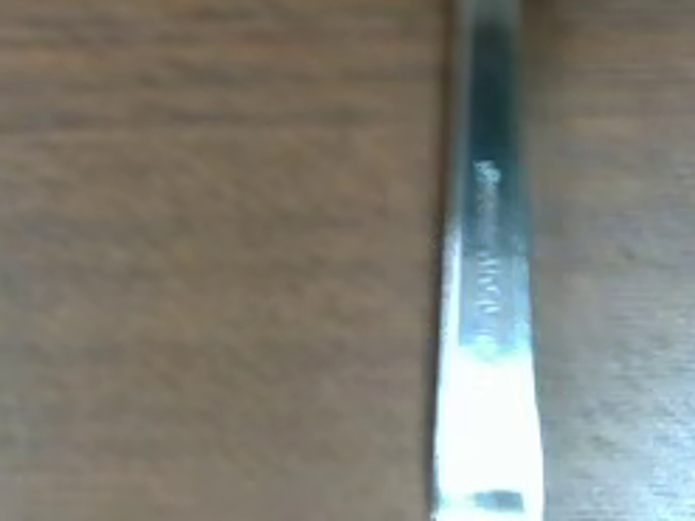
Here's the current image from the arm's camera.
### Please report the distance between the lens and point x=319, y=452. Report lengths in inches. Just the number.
6

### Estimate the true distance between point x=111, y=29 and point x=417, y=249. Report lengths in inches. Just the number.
2

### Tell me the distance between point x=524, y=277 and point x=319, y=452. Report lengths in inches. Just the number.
2

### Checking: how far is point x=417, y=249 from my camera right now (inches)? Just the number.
6

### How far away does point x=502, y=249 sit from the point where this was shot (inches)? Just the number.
6

